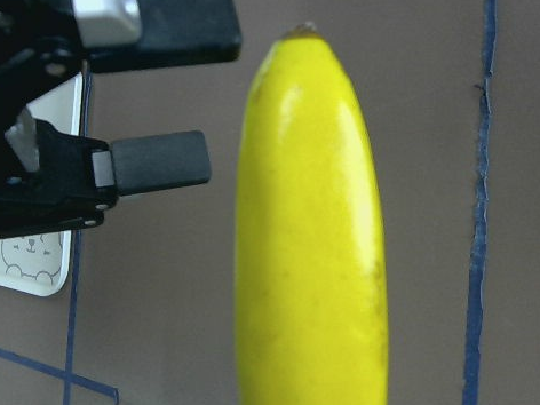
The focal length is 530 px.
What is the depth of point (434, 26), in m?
0.380
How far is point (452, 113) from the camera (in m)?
0.370
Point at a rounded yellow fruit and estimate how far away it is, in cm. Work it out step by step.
Pixel: (309, 251)
Edges: (236, 241), (382, 241)
Size in the image = 382 - 236 = 146 px
True size ~ 3.5 cm
Depth = focal length * true size / size in the image = 530 * 3.5 / 146 = 12.7 cm
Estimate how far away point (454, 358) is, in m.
0.362
